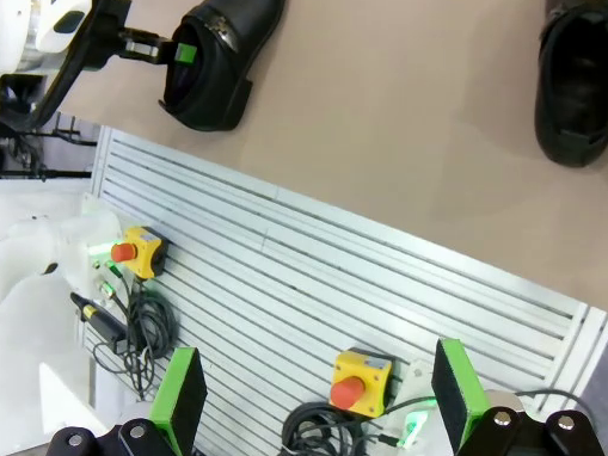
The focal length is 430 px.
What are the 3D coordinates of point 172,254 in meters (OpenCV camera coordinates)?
(-0.258, 0.053, 0.825)

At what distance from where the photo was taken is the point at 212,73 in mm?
463

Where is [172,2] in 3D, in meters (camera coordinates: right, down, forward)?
(-0.209, -0.355, 0.601)

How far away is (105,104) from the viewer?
698 mm

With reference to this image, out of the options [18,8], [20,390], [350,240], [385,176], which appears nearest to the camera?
[18,8]

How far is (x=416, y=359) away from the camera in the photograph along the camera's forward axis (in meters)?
0.583

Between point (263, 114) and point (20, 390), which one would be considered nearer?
point (263, 114)

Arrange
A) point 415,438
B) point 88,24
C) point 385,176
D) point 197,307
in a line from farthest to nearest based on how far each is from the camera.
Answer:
point 197,307, point 415,438, point 385,176, point 88,24

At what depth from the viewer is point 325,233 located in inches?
25.46

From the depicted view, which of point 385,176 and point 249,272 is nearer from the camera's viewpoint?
point 385,176

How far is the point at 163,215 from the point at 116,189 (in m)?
0.172

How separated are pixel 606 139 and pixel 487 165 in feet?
0.442

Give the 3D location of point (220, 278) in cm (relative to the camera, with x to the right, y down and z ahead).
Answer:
(-15.0, 9.1, 76.3)

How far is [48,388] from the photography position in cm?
98.9

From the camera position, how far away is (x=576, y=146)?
0.902ft

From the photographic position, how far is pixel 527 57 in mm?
365

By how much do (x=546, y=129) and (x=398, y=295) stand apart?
347 mm

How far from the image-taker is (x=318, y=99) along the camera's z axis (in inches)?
19.13

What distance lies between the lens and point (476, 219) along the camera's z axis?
408 mm

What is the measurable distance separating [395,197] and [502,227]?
4.56 inches

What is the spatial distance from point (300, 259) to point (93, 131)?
6.627ft

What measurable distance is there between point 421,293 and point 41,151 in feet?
10.066

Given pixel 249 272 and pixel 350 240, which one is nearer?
pixel 350 240
